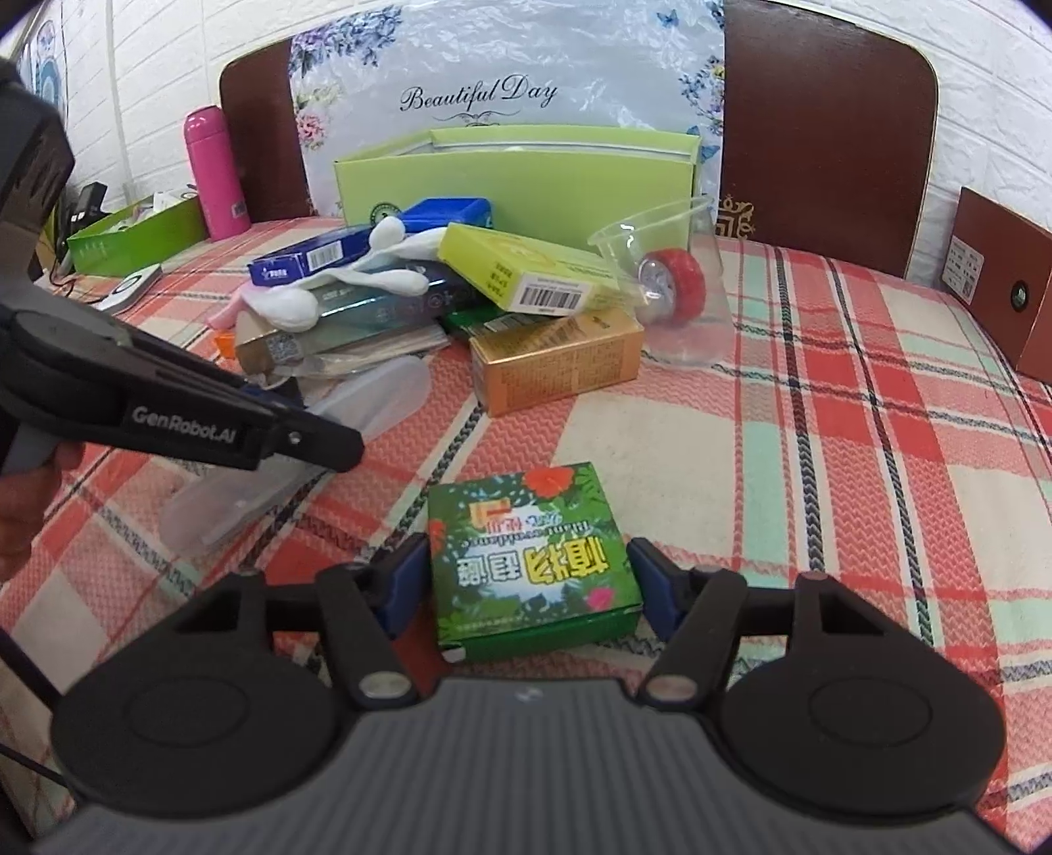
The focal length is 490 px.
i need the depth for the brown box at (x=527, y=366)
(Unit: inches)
8.6 in
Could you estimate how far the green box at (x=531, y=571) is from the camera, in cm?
12.6 cm
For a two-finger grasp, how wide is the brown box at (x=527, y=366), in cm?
3.7 cm
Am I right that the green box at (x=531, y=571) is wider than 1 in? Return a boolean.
True
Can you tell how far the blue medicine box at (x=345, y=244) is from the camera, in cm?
30.7 cm
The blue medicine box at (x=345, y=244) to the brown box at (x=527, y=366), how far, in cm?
18.3 cm
